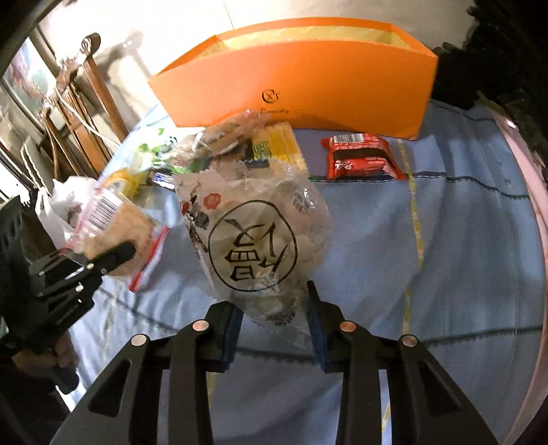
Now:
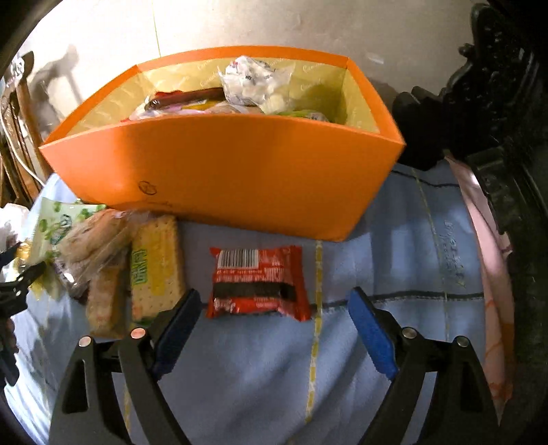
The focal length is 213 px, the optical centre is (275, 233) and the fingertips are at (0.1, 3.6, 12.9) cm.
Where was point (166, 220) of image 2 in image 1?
[282, 124]
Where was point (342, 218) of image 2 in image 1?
[410, 119]
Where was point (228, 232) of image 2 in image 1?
[332, 132]
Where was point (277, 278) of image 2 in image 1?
[379, 147]
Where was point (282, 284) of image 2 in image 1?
[383, 151]
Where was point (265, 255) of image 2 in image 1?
[367, 136]
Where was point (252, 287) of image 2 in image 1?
[363, 152]
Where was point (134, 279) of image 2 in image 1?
[259, 159]
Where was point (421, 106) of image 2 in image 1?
[451, 55]
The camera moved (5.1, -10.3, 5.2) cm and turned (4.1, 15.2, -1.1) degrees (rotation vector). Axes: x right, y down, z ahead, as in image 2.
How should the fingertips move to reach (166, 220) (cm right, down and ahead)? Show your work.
Match in image 1: (282, 124)
Lens distortion: too large to triangulate
Depth by eye ~ 18.1 cm
Right of the camera ~ -10.2 cm
Down from the camera ~ -1.1 cm
From the fingertips = (right, down, depth) - fingertips = (-10.2, -1.1, 18.1) - (0.1, 3.6, 12.9) = (-10.3, -4.7, 5.2) cm
Would closing now pinch that exact spot? no
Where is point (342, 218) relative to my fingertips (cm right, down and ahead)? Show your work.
Match in image 1: (410, 119)
Lens distortion: too large to triangulate
Depth by eye ~ 16.2 cm
Right of the camera ~ 5.3 cm
Down from the camera ~ -1.2 cm
From the fingertips = (right, down, depth) - fingertips = (5.3, -1.2, 16.2) - (0.1, 3.6, 12.9) = (5.2, -4.8, 3.3) cm
Would closing now pinch that exact spot? no
